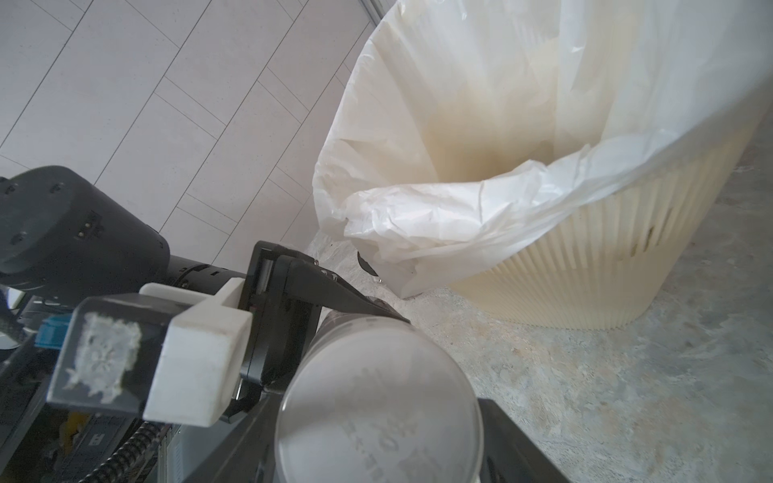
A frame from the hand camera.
Horizontal centring check: should the bin at (585, 277) move left or right, with the camera held still? Answer: Left.
Which direction in the image, down or up, should the whitish lid at (377, 401) be moved toward the bin at (585, 277)? Answer: Up.
Answer right or left: where is the bin at (585, 277) relative to the whitish lid at (377, 401) in the photo? Answer: Right.
Tell me whether the bin at (585, 277) has to head closer to the camera or farther from the camera to reach the whitish lid at (377, 401). Answer: Closer.
